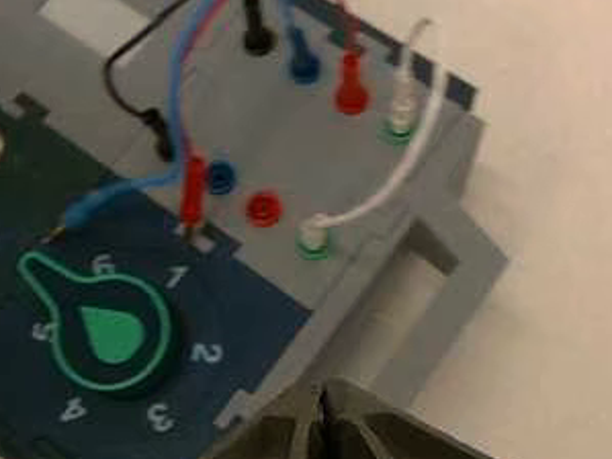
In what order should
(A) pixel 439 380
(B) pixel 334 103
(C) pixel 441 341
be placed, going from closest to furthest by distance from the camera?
(C) pixel 441 341 → (B) pixel 334 103 → (A) pixel 439 380

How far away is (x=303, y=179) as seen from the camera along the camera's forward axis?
1.082 ft

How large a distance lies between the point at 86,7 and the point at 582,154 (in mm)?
235

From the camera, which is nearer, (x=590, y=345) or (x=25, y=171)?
(x=25, y=171)

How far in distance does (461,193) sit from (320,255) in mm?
103

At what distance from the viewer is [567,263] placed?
0.401 m

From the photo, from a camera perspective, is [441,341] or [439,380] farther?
[439,380]

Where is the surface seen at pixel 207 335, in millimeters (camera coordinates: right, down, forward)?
(-36, 38, 313)

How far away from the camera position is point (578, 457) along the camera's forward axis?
1.223 feet

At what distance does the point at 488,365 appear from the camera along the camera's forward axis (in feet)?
1.274

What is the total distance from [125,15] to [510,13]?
0.197 metres

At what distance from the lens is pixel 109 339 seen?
0.294m

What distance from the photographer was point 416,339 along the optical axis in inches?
12.13

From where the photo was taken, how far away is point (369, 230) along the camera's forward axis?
1.056ft

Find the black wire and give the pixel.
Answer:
[162,142]

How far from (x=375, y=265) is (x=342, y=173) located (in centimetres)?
3.8

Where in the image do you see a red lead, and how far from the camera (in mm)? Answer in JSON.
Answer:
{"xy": [353, 91], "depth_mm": 333}

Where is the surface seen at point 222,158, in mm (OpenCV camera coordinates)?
(-32, -27, 335)

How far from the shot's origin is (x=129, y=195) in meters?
0.333
